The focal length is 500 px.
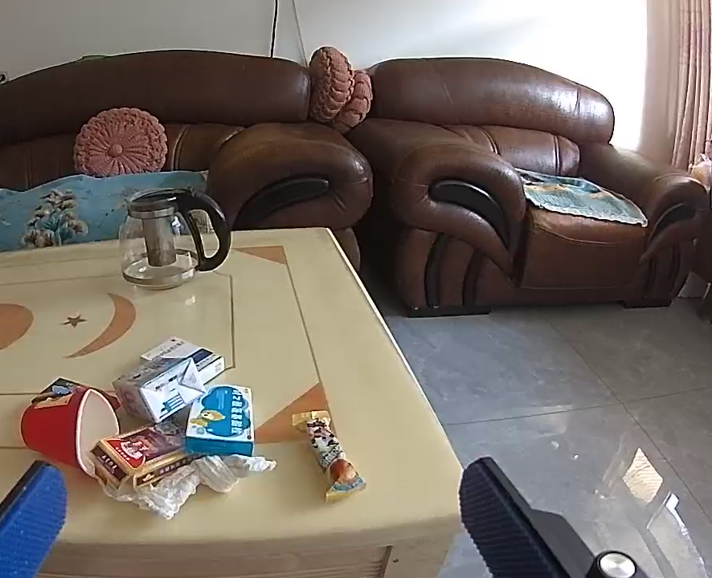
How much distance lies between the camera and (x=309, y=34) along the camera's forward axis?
201.2 cm

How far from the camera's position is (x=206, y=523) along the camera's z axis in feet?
1.189

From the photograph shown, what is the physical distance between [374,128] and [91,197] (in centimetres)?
107.9

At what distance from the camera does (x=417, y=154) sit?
4.857 ft

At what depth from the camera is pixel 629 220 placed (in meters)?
1.638

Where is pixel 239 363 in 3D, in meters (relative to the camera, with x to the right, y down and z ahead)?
(-0.142, 0.090, 0.585)

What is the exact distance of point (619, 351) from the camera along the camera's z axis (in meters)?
1.570

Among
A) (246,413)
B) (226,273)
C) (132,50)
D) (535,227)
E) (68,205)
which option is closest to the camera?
(246,413)

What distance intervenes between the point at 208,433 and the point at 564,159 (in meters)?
2.132

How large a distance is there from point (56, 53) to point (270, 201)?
55.01 inches

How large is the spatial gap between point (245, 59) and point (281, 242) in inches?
48.81

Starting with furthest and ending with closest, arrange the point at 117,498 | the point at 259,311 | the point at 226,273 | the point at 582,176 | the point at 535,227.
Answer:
the point at 582,176, the point at 535,227, the point at 226,273, the point at 259,311, the point at 117,498

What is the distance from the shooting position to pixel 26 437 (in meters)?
0.374

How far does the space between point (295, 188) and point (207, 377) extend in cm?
93.6

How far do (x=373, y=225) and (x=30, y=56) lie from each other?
172.7cm

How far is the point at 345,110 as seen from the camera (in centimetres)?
193.7

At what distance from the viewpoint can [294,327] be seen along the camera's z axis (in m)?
0.674

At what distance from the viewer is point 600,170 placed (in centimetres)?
203.4

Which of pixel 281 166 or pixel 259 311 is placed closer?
pixel 259 311

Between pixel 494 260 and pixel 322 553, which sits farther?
pixel 494 260

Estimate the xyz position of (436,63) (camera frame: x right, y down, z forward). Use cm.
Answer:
(39.1, -99.3, 202.0)

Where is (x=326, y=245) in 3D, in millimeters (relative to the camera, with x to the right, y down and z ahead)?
(-57, -86, 972)

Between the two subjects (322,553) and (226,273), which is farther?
(226,273)
